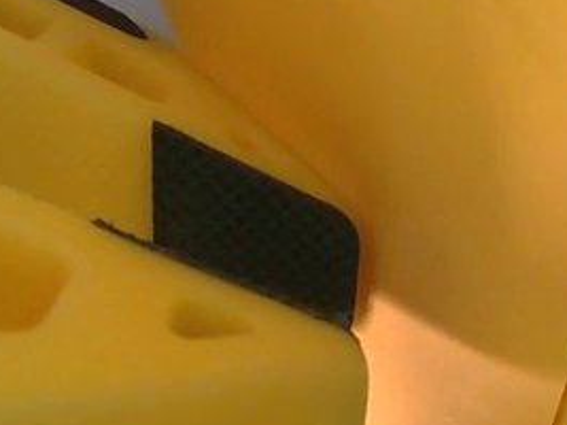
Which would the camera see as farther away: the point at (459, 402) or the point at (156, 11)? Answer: That's the point at (156, 11).
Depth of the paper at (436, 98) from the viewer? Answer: Somewhere near 7.2 cm.
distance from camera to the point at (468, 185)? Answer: 7.1 cm.
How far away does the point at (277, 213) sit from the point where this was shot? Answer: The depth is 8.0 cm.
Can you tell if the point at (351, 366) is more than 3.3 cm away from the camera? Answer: Yes
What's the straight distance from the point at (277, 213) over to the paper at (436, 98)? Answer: Just about 1.9 cm.
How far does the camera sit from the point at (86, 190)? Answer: 7.9 cm or so.
